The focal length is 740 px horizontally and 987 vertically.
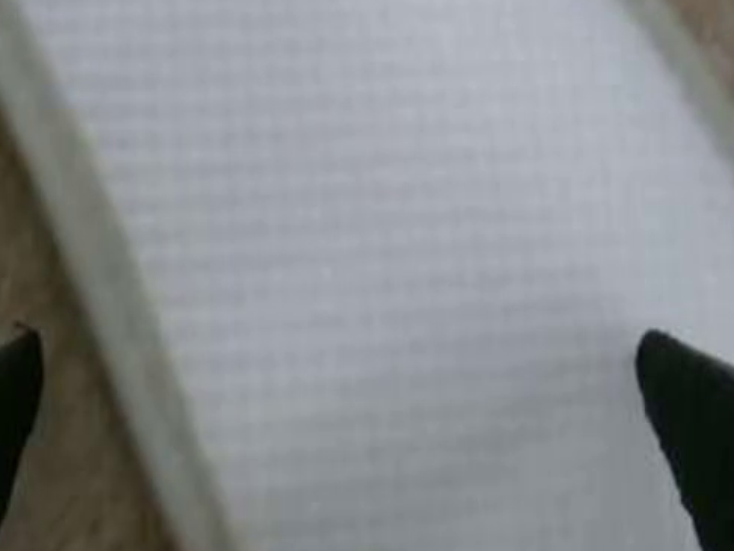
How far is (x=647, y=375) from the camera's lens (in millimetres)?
134

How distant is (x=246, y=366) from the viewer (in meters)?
0.133

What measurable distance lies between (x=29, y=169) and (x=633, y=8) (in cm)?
15.1

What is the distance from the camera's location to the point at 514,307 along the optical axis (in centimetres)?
15.4

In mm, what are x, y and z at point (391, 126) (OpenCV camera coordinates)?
(4, -23, 156)

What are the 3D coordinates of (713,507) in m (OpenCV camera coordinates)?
(0.052, 0.027, 0.113)

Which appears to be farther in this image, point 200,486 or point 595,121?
point 595,121

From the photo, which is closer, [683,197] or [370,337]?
[370,337]

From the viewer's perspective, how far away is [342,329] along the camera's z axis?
0.141 m

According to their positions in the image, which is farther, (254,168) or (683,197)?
(683,197)

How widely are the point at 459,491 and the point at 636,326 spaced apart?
52 millimetres

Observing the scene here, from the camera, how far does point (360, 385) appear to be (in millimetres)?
139

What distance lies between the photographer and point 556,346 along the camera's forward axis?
0.156 metres

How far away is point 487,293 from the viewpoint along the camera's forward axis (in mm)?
153

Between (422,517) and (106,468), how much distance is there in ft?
0.195

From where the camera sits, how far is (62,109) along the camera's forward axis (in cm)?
13.6

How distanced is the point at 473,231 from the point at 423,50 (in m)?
0.033

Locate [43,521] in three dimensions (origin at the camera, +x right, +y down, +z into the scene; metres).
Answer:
(-0.056, 0.032, 0.117)

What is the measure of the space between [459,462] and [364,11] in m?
0.075

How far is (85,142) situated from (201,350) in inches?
1.50

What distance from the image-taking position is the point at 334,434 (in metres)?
0.135
